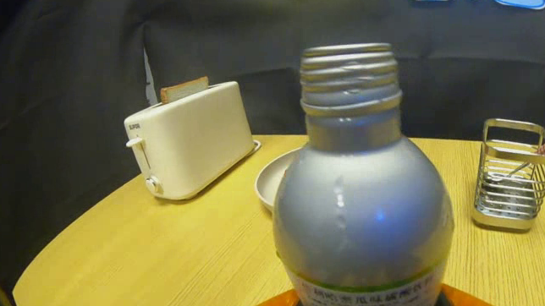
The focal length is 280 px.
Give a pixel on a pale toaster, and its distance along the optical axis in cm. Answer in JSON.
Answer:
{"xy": [189, 141], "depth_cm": 41.8}

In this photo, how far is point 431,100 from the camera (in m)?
0.49

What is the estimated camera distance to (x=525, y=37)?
325mm

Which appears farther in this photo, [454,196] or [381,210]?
[454,196]

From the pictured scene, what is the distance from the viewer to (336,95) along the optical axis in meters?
0.07

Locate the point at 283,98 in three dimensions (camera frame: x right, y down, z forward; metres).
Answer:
(0.020, -0.154, 0.683)

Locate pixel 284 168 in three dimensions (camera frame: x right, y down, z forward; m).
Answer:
(0.018, 0.026, 0.401)

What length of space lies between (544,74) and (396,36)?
1.053 ft

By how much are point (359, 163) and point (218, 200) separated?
1.146ft

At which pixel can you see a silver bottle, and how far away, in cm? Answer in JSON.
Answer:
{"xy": [363, 204], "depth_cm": 6.6}

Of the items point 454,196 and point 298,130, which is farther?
point 298,130

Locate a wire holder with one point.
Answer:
(512, 178)

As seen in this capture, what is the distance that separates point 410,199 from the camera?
0.07m

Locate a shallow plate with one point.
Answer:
(274, 178)

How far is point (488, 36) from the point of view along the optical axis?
1.224 ft

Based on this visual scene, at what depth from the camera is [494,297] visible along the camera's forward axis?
0.412 ft

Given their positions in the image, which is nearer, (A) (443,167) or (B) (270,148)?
(A) (443,167)

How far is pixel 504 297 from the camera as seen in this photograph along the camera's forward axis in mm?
121

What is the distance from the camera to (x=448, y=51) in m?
0.43

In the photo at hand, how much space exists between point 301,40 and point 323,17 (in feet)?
0.27

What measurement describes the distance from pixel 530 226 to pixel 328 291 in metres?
0.23
